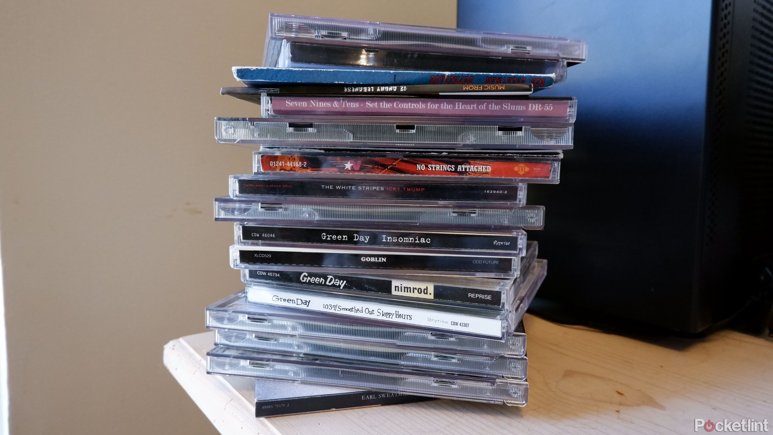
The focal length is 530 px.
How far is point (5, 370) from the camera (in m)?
0.302
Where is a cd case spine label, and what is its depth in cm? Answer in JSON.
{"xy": [418, 107], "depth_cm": 20.9}
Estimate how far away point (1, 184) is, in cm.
29.4
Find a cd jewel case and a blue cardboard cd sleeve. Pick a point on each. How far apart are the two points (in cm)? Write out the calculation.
Cd jewel case: pixel (391, 133), depth ~ 21.5 cm
Blue cardboard cd sleeve: pixel (379, 76), depth ~ 20.7 cm
Offset in the image plane ~ 2.2 cm
Depth offset = 21.5 - 20.7 = 0.8 cm
Straight-line distance = sqrt(offset in the image plane**2 + depth offset**2) = sqrt(2.2**2 + 0.8**2) = 2.3 cm
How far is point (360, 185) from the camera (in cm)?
21.6
